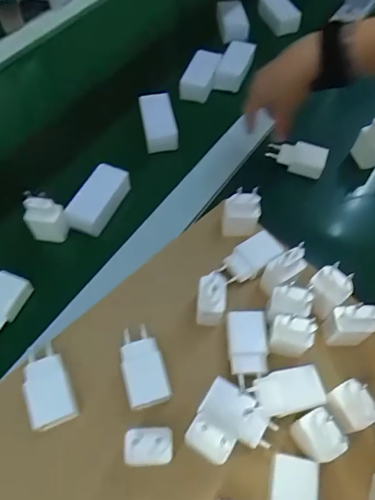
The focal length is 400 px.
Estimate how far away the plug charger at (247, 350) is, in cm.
41.5
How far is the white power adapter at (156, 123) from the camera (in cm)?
60.5
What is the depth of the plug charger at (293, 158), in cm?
56.0
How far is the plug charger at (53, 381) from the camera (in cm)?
38.2
